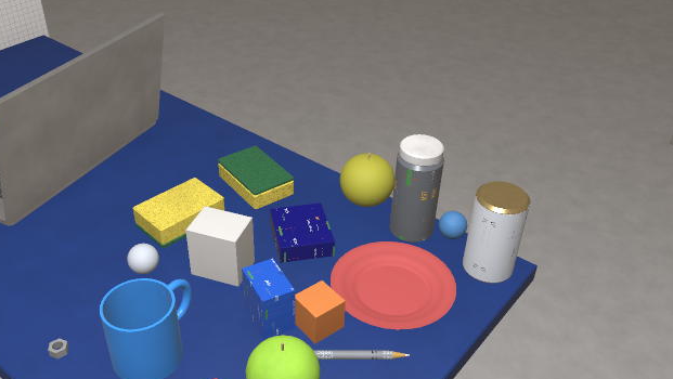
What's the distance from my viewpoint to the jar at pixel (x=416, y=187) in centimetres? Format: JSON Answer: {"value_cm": 89.7}
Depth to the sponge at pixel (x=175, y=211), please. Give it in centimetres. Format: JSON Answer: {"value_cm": 94.2}
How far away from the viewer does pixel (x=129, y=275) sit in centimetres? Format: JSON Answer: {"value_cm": 88.6}
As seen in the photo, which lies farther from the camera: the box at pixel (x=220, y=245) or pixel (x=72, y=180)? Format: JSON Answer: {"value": "pixel (x=72, y=180)"}
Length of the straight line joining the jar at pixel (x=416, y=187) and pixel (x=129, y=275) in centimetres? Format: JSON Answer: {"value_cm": 39.1}
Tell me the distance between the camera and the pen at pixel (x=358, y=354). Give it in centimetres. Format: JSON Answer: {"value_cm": 78.2}
